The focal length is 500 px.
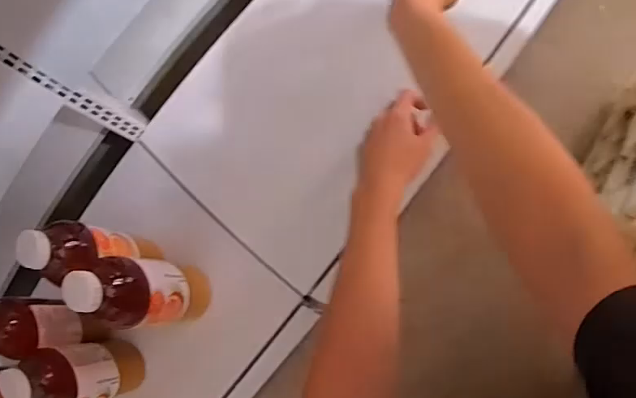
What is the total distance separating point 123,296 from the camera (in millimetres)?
495

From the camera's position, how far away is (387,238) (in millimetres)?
475

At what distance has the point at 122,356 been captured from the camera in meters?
0.644

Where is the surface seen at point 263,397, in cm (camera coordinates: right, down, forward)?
(-8.2, 27.7, 65.5)

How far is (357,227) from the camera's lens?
0.484m

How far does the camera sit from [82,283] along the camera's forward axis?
43.6 cm

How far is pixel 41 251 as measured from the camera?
460 millimetres

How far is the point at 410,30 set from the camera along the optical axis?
393mm

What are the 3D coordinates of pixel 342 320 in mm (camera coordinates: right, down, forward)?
(18, 102, 410)

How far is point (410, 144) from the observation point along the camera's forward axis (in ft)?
1.756

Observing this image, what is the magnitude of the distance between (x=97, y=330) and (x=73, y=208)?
0.199 meters

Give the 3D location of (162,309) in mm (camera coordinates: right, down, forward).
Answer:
(-176, 128, 537)

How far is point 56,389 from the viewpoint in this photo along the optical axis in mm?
499
